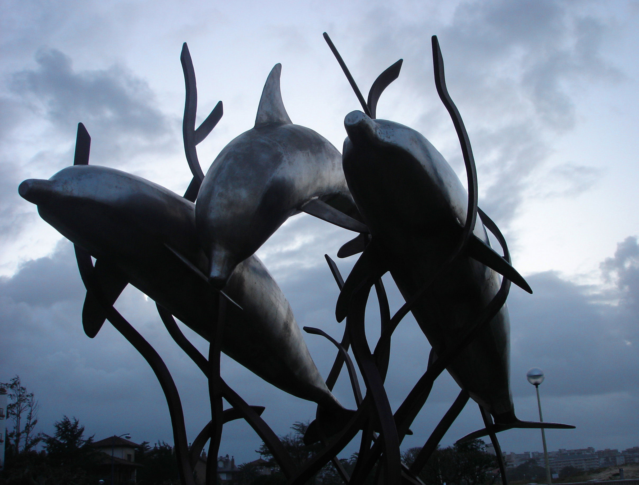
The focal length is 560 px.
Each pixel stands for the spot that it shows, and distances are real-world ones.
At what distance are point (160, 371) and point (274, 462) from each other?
32031 millimetres

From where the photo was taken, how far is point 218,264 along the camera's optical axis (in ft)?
20.0

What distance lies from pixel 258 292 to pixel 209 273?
5.65 ft

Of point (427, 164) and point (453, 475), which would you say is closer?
point (427, 164)

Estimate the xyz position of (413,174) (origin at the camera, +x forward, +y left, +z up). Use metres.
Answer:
(5.27, -0.89, 0.64)

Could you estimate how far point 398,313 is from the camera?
576 cm

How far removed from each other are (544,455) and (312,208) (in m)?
10.3

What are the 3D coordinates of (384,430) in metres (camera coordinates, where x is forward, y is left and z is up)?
(5.29, -0.61, -1.78)

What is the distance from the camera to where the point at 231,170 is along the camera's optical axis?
637 centimetres

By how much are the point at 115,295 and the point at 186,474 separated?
2.58m

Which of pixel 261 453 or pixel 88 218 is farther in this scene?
pixel 261 453

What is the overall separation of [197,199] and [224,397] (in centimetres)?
292

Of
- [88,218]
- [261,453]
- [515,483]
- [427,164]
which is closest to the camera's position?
[427,164]

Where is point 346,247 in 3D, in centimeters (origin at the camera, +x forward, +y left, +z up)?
(800, -38, -8)

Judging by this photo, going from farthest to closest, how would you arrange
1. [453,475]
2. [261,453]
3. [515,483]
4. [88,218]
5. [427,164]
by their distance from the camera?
[515,483], [261,453], [453,475], [88,218], [427,164]

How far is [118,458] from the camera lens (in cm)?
4409

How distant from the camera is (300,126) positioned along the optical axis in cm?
740

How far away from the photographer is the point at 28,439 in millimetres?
37438

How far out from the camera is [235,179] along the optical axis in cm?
627

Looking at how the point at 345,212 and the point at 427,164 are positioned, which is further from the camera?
the point at 345,212

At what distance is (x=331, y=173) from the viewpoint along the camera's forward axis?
750 centimetres

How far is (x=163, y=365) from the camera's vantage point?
7852 millimetres

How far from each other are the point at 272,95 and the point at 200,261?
250 centimetres
